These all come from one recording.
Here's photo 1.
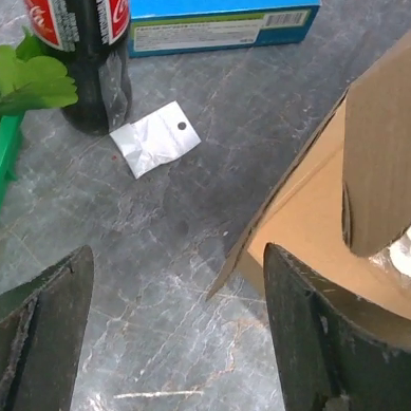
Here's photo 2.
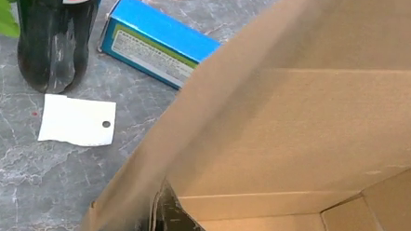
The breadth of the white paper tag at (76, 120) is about 2.6 inches.
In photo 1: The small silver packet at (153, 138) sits 14.6 inches from the camera.
